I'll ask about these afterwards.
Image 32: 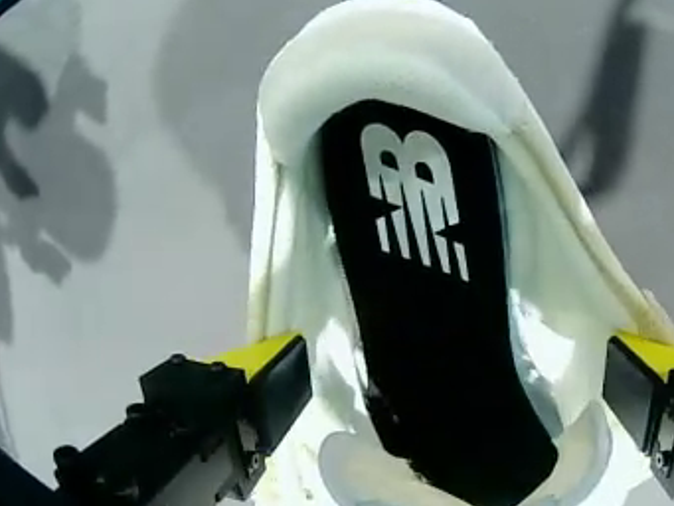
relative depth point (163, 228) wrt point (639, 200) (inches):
1.9
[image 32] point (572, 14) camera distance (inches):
5.7
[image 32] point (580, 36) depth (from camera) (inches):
5.8
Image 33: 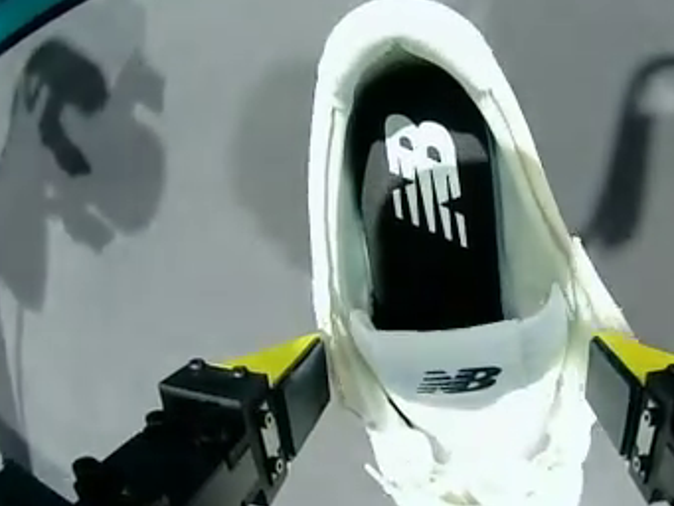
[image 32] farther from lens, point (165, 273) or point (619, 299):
point (165, 273)
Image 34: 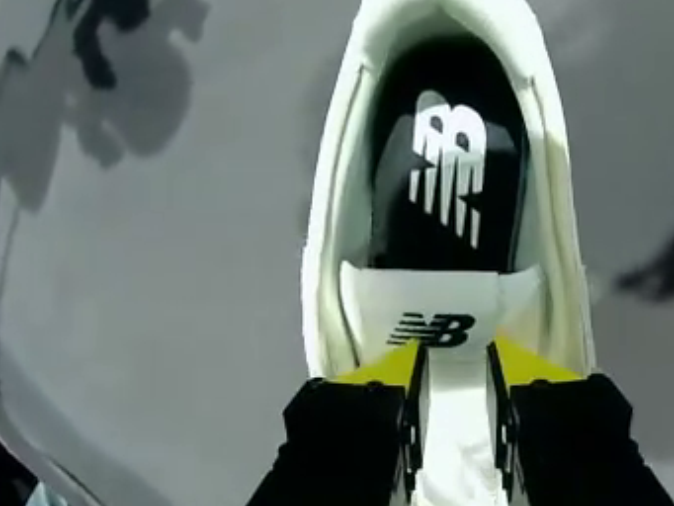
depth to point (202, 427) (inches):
10.5
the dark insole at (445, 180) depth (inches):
6.0
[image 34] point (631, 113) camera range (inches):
6.3
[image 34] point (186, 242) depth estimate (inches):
9.7
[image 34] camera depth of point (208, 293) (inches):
9.7
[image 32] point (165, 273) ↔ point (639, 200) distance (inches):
9.6
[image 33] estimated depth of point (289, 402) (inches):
3.7
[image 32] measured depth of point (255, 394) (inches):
3.4
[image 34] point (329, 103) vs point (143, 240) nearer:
point (329, 103)
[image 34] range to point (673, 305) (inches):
6.6
